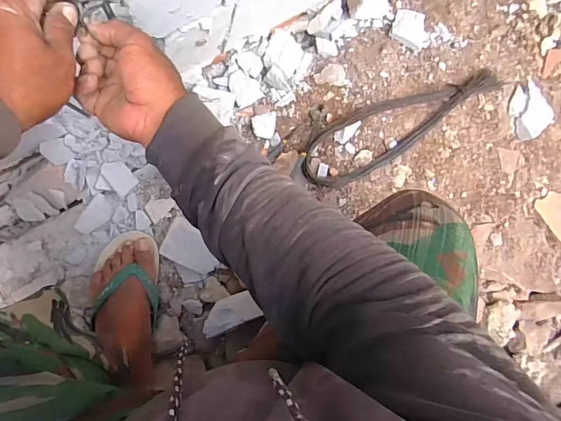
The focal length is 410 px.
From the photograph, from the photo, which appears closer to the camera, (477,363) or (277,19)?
(477,363)

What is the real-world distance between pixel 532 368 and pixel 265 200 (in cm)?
82.1

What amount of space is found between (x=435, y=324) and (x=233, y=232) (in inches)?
6.86

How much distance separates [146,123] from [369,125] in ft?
1.779

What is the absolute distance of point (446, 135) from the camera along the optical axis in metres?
0.833

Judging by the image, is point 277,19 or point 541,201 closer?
point 277,19

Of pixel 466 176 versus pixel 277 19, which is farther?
pixel 466 176

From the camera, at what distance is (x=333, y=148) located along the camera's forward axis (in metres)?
0.806

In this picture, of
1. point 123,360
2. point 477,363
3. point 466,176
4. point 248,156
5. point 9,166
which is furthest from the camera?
point 466,176

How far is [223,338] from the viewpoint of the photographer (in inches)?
29.99

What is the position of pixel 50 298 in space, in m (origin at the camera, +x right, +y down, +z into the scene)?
(-0.319, 0.123, 0.549)

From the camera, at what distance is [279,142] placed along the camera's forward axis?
0.794m

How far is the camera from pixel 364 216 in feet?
1.688

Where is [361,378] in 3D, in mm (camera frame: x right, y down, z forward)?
(57, 119, 297)

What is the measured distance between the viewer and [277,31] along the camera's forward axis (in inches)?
32.34

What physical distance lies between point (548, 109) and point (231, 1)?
0.688 meters

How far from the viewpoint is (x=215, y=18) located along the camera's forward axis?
588 millimetres

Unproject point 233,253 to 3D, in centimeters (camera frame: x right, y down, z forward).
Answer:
(-4.3, 3.9, 36.9)

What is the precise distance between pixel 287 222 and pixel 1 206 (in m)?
0.690

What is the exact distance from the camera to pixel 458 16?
2.906 feet

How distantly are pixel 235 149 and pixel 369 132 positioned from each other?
507 mm

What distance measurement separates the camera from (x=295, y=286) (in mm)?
342

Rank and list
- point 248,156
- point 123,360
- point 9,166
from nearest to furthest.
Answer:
1. point 248,156
2. point 123,360
3. point 9,166
